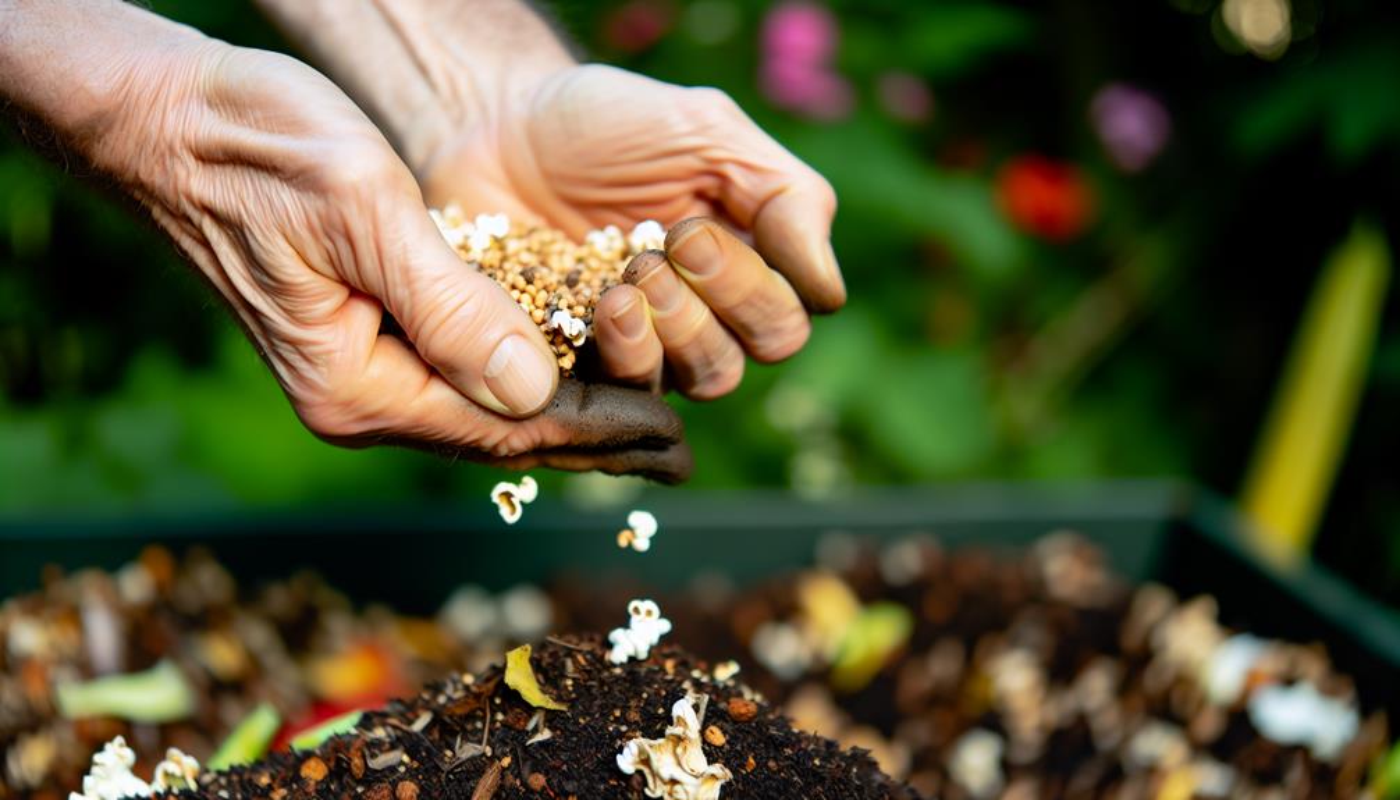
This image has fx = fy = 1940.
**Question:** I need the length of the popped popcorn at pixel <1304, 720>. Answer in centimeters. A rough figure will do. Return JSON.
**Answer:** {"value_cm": 6}

